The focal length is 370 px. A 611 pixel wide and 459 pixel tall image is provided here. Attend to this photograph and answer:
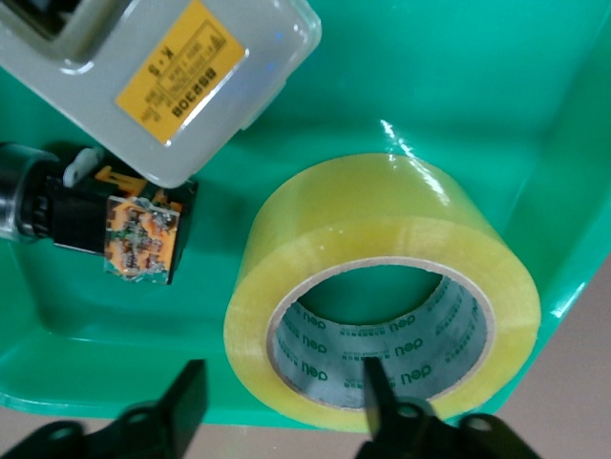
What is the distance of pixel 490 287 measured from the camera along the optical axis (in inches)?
4.51

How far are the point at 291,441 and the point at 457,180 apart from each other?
209 mm

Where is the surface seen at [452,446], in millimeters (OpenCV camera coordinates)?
(40, 59, 102)

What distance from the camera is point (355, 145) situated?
0.139 meters

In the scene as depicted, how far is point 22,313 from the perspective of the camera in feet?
0.579

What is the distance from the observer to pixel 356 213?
105mm

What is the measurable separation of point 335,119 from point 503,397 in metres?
0.155

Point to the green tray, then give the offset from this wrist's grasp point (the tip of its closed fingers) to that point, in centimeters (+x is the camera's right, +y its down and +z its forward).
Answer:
[458,76], offset (6.2, -11.6, -3.7)

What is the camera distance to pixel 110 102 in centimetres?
8.4

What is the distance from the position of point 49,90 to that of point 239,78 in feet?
0.138

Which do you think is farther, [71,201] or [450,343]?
[450,343]

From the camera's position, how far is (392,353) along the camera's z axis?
6.76 inches

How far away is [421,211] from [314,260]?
3.4 centimetres

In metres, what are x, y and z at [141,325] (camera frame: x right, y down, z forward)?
(-0.088, 0.048, 0.194)

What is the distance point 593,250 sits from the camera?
0.140 meters

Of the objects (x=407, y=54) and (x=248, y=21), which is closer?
(x=248, y=21)

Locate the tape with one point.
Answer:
(383, 205)

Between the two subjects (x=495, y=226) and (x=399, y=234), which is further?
(x=495, y=226)

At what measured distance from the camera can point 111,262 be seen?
128mm
